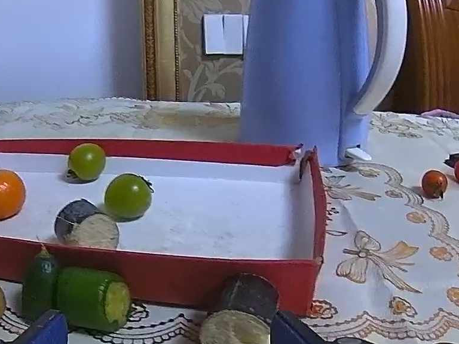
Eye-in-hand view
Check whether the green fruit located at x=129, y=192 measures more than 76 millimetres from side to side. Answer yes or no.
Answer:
no
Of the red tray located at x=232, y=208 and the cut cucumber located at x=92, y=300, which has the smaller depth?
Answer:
The cut cucumber is nearer the lens.
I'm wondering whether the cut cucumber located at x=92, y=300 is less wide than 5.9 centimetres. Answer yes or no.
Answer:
yes
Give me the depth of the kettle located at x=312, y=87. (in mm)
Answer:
Maybe 412 millimetres.
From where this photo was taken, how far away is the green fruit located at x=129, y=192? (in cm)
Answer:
32.8 centimetres, roughly.
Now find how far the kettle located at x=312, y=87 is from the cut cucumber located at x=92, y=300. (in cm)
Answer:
That's roughly 31.1 centimetres.
